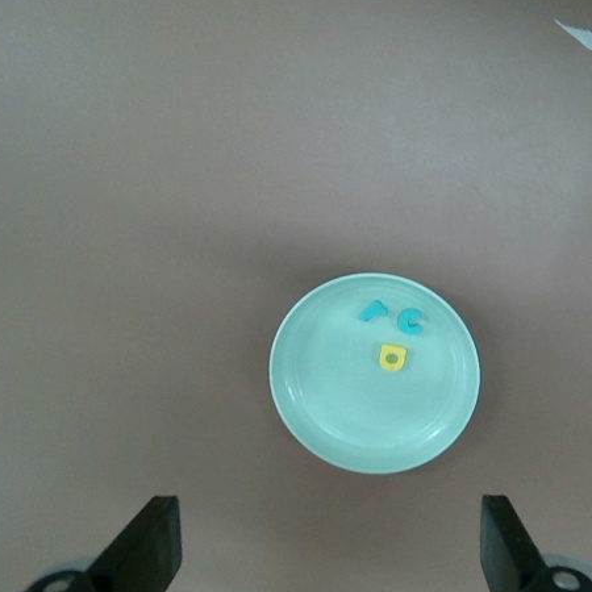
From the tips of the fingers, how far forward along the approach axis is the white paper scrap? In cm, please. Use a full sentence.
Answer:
Looking down the gripper's axis, the fingertips are behind the white paper scrap by 28 cm.
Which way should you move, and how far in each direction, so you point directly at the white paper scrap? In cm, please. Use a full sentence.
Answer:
The planar move that aligns the end effector with the white paper scrap is 20 cm right and 27 cm up.
